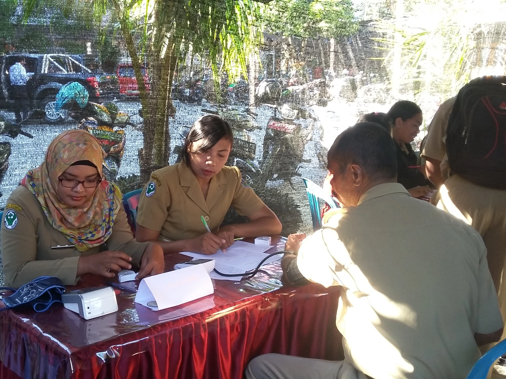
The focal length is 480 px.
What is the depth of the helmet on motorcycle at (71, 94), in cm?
253.5
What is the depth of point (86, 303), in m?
1.39
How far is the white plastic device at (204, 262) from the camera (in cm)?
183.8
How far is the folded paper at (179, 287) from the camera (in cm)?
149.9
